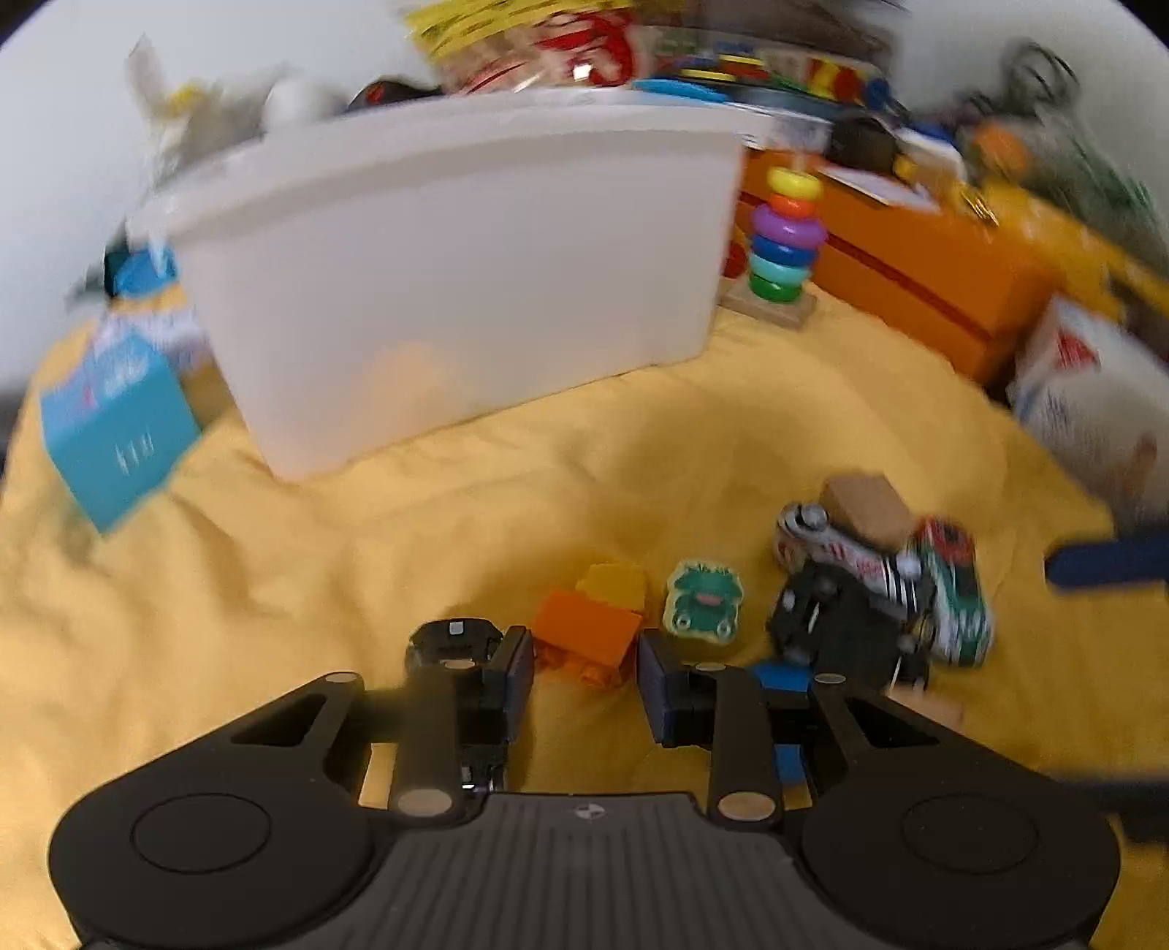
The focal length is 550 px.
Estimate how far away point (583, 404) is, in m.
0.240
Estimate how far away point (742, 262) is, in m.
0.333
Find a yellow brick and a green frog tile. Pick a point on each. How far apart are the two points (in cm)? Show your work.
Yellow brick: pixel (614, 584), depth ≈ 15.8 cm
Green frog tile: pixel (703, 602), depth ≈ 16.0 cm
Offset in the image plane ≈ 2.8 cm
Depth offset = 16.0 − 15.8 = 0.2 cm
Straight-line distance = √(offset in the image plane² + depth offset²) = √(2.8² + 0.2²) = 2.8 cm
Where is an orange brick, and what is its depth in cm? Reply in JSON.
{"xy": [588, 636], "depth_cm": 13.5}
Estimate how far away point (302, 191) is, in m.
0.127
